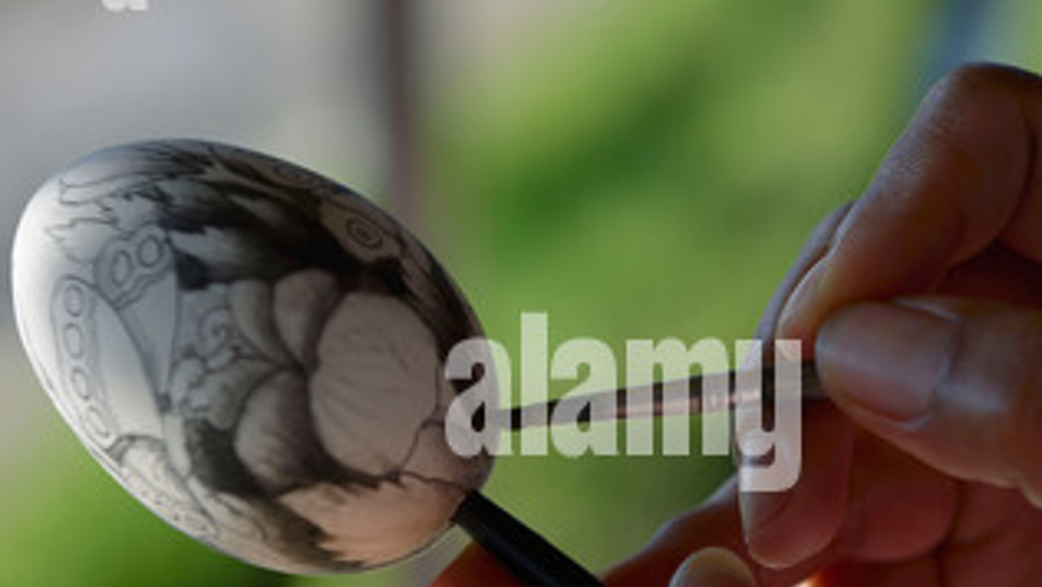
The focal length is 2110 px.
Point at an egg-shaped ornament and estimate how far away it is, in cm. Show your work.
Location: (248, 351)
Edges: (44, 186), (450, 516)
Size in the image = sqrt((450 - 44)^2 + (516 - 186)^2) = 523 px
Physical size ≈ 5.5 cm
Distance = focal length * physical size / size in the image = 2110 * 5.5 / 523 = 22.2 cm
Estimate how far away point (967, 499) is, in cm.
28.5
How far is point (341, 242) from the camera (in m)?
0.226
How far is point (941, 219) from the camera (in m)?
0.237
